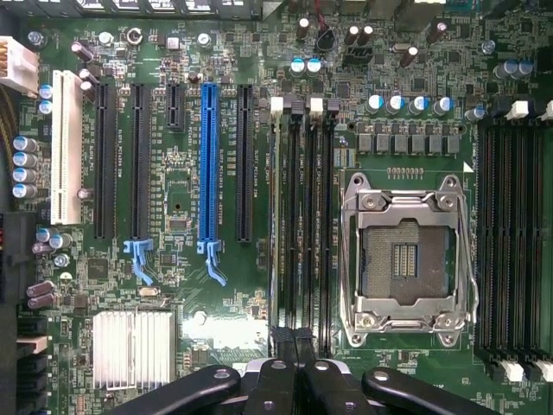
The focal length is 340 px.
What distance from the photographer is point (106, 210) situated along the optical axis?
0.199m

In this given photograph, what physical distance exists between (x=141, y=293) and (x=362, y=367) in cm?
14.0

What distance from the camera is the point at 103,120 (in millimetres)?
198

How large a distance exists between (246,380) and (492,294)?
0.179 meters

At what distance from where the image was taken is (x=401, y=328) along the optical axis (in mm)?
200

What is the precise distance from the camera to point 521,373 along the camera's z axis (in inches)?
7.42

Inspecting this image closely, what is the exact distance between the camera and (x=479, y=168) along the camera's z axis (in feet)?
0.673

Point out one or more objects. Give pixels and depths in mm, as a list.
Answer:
- heatsink (133,348): 193 mm
- motherboard (173,217): 204 mm

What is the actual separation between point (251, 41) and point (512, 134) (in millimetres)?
167

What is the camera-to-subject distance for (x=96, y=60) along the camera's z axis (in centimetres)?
20.3

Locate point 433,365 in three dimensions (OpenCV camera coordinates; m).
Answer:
(0.096, 0.094, 0.206)

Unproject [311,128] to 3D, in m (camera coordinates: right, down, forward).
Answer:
(0.021, -0.049, 0.199)

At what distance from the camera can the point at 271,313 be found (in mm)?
203

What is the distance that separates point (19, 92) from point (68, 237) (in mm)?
92

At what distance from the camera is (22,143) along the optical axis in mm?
195
